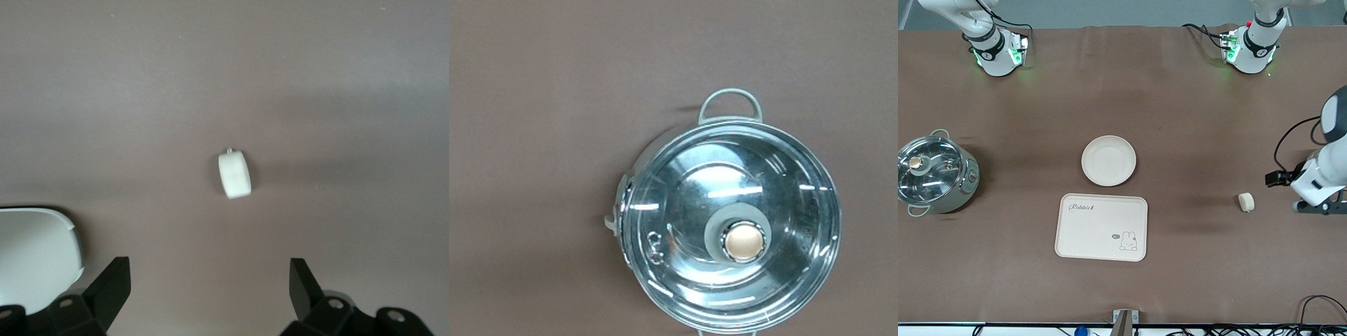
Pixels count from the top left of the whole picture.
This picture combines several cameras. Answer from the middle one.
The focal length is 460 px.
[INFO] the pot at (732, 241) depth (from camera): 46.2cm.
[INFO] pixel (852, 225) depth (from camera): 66.3cm.
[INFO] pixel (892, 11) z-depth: 64.5cm.
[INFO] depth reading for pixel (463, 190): 60.7cm.
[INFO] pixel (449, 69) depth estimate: 59.4cm.
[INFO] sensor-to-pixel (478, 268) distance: 61.7cm.
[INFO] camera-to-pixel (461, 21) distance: 59.1cm.
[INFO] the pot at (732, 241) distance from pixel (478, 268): 37.5cm.
